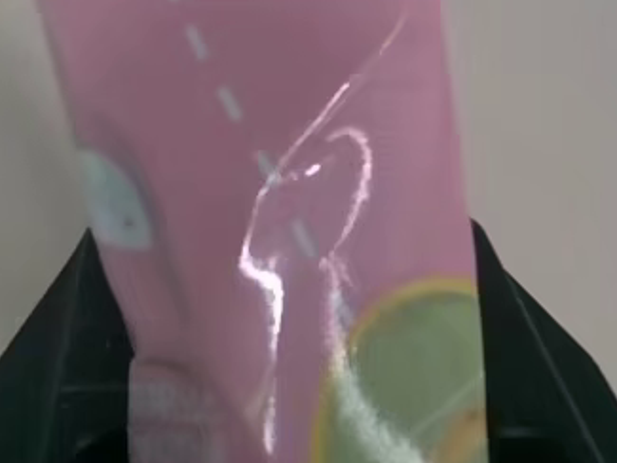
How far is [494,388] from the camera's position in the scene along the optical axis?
0.066m

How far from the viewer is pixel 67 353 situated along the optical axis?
2.40 inches

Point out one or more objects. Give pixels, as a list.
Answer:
- box [255,147]

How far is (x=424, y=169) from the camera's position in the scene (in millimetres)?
63

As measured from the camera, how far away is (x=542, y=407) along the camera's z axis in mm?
66

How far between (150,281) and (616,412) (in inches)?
1.59

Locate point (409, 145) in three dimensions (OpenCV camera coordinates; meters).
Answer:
(0.008, -0.007, 0.062)

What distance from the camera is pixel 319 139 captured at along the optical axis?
0.060m

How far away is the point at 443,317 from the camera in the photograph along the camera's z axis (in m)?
0.064

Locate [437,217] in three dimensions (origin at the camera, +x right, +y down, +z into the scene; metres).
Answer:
(0.010, -0.001, 0.064)

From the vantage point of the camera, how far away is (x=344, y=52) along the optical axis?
0.198 feet

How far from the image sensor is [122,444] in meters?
0.059
